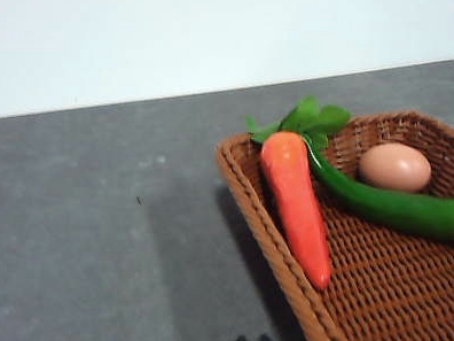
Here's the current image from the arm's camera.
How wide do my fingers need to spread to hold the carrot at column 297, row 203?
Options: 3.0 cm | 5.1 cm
3.0 cm
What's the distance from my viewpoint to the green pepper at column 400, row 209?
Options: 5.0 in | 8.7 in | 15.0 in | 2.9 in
15.0 in
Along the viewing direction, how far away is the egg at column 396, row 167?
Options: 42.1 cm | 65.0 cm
42.1 cm
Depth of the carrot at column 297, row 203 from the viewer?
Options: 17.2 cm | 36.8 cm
36.8 cm
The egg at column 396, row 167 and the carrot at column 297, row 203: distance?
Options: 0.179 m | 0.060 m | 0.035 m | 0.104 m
0.104 m
